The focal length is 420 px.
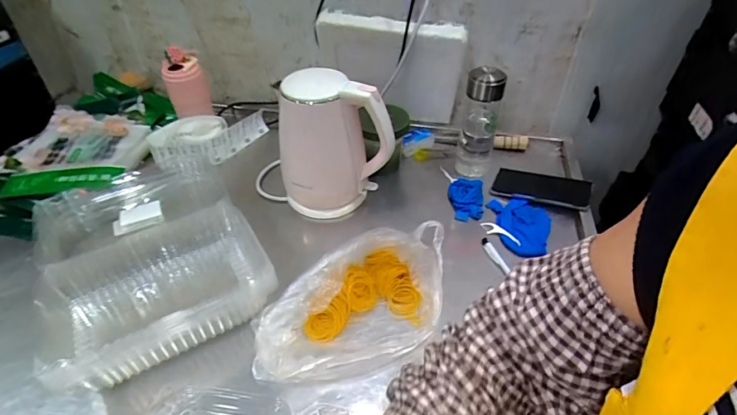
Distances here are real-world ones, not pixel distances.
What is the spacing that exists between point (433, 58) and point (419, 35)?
55 mm

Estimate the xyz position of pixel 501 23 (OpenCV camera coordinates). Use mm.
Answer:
(229, -317, 725)

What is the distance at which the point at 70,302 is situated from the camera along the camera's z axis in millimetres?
559

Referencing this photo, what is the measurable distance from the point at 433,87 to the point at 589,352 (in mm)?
620

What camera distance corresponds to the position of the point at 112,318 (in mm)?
576

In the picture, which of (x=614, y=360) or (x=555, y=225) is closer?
(x=614, y=360)

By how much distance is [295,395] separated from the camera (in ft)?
1.698

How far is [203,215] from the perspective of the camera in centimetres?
65.2

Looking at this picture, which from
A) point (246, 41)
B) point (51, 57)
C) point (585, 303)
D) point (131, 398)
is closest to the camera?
point (585, 303)

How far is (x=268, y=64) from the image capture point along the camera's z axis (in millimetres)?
869

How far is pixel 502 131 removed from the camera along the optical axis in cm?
83.8

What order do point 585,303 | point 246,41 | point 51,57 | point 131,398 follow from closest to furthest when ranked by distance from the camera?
point 585,303 → point 131,398 → point 246,41 → point 51,57

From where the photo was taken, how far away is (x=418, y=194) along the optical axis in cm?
75.6

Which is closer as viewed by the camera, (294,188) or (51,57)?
(294,188)

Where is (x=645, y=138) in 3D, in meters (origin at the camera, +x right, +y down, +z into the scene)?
(0.555, -0.138, 0.846)

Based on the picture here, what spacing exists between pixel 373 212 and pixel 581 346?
484 millimetres

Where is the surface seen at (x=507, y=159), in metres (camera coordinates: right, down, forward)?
(0.269, -0.093, 0.820)

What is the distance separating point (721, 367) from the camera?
0.632 feet

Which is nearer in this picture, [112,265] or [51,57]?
[112,265]

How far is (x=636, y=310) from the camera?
257 millimetres

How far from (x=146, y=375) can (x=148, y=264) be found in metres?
0.157

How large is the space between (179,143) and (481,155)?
0.570 meters

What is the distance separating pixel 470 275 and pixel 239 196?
0.421 meters
